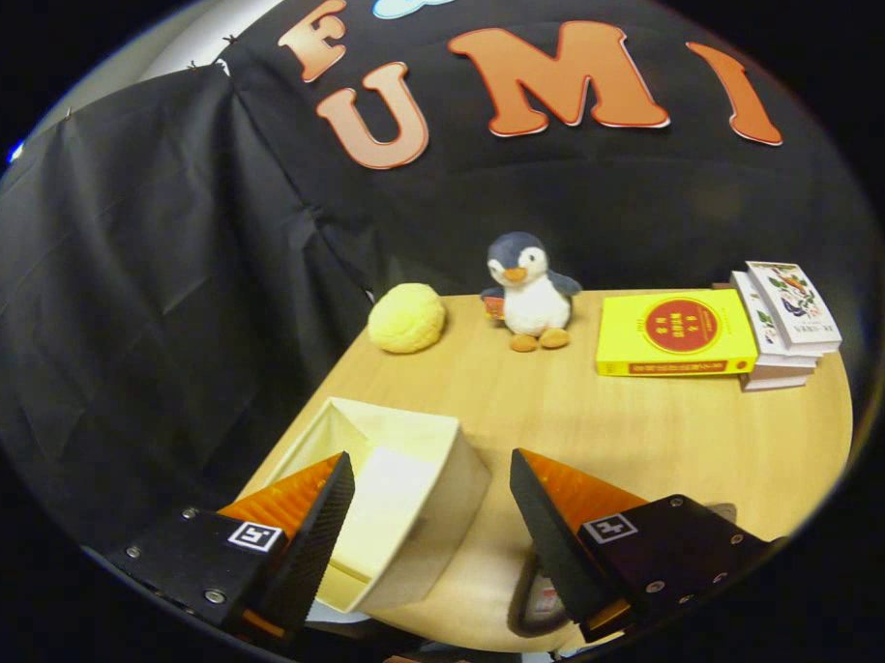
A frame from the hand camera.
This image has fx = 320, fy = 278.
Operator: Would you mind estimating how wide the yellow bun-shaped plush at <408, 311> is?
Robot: Around 149 mm
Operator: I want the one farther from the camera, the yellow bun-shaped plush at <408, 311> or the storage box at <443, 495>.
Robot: The yellow bun-shaped plush
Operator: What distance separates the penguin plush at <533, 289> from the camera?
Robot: Around 488 mm
